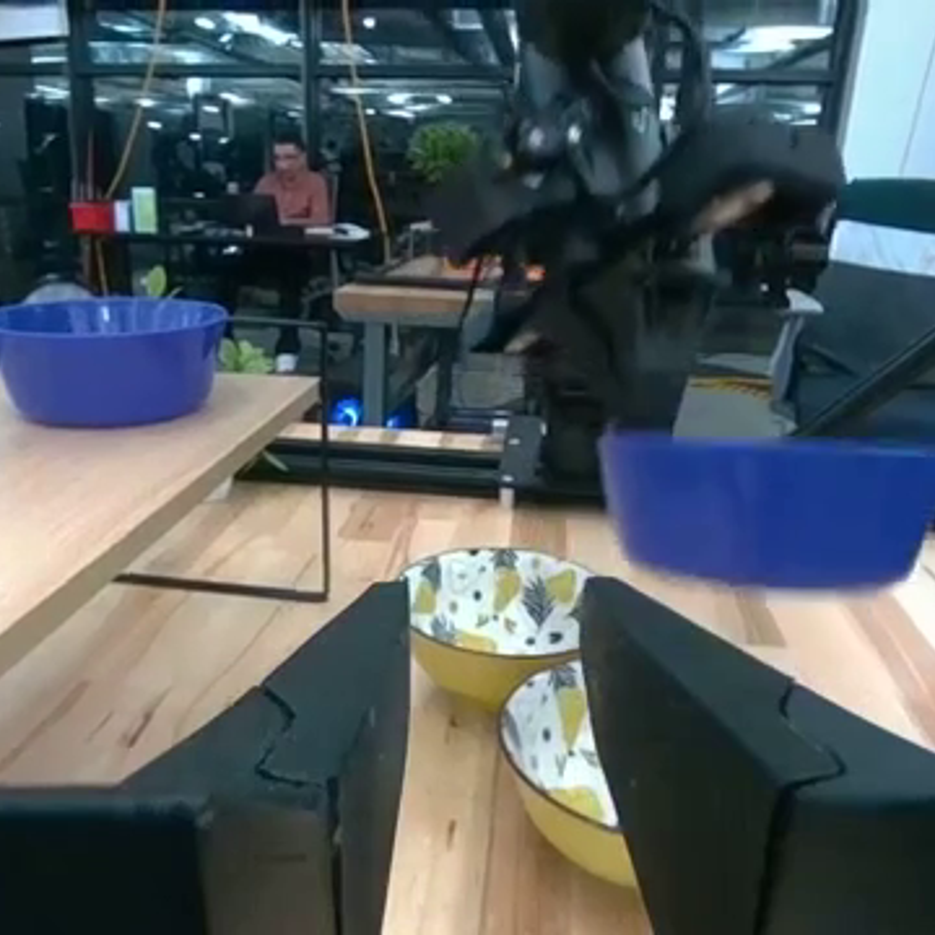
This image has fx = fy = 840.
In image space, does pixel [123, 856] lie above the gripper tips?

No.

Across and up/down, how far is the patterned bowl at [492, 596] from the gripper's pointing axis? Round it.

Right: 3 centimetres / down: 18 centimetres.

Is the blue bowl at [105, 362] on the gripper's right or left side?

left

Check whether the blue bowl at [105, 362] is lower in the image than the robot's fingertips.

No.

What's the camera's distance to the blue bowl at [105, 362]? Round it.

38 centimetres.

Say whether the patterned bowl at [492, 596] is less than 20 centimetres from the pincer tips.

no

